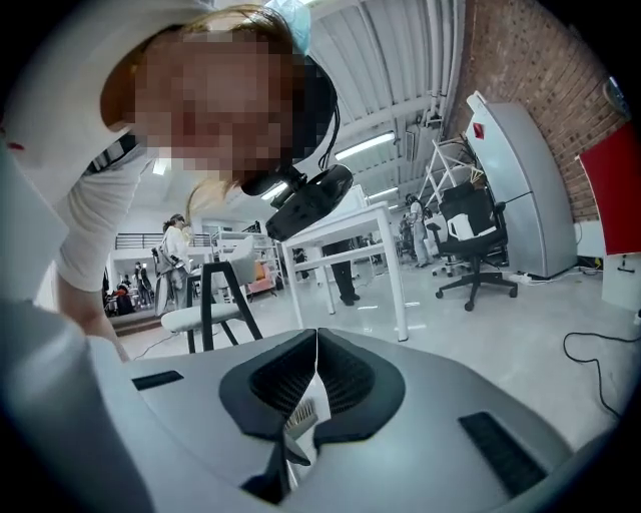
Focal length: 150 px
Operator: Estimate how far from the lens the spot at pixel (426, 133) is. Reply in plain English.
Robot: Its depth is about 2.23 m.
Operator: What's the depth to the spot at pixel (322, 302)? Reply in plain English.
Robot: Estimated at 2.14 m.
Operator: Please determine how far apart the stool at (205, 306) and the spot at pixel (345, 161) are. Reply in plain English.
Robot: About 4.19 m.
